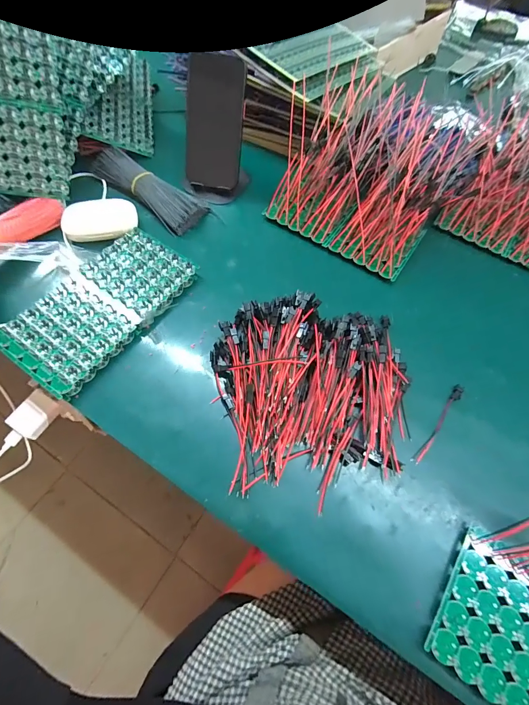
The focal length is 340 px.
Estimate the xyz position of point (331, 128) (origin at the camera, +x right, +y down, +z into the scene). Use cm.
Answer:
(8.8, -29.4, 45.3)

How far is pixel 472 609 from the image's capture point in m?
0.279

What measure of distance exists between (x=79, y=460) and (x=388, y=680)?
0.905m

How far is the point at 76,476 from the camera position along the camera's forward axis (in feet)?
3.129

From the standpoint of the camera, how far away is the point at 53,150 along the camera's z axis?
43.3 centimetres

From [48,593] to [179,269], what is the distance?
34.75 inches

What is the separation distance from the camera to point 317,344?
352 millimetres

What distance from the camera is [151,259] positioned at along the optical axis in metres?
0.421

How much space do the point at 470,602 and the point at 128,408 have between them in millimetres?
344

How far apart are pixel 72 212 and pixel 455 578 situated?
0.573 m

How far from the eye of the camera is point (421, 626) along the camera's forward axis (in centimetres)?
28.1

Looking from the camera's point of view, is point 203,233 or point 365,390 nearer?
point 365,390

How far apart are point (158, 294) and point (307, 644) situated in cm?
40.6

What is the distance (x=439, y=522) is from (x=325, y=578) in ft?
0.383

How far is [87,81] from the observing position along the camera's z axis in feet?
1.478

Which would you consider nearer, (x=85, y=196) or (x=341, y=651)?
(x=341, y=651)

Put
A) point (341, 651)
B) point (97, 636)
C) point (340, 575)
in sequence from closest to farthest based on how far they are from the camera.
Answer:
point (340, 575) < point (341, 651) < point (97, 636)

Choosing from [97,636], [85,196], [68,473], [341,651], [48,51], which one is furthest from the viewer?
[68,473]

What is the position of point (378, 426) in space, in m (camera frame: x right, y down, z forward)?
(0.114, 0.074, 0.345)

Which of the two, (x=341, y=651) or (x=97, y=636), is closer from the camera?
(x=341, y=651)

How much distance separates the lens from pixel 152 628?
814 mm

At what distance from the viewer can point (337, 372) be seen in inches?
13.83

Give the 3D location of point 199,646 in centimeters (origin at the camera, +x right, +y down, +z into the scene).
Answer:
(-6.9, 31.3, 36.7)
